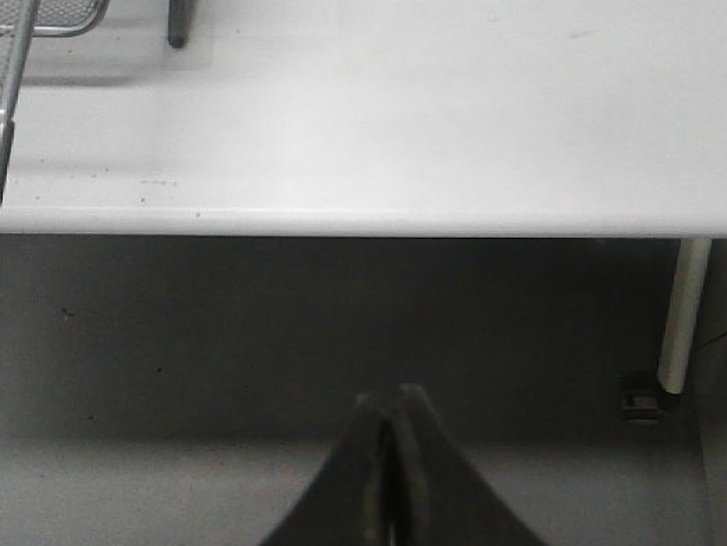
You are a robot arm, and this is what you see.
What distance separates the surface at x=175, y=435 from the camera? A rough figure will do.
1136 mm
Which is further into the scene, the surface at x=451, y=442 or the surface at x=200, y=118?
the surface at x=200, y=118
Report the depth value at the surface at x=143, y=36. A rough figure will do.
420 mm
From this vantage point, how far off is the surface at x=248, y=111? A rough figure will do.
402 mm
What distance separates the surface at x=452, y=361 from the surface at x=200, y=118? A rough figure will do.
818 mm
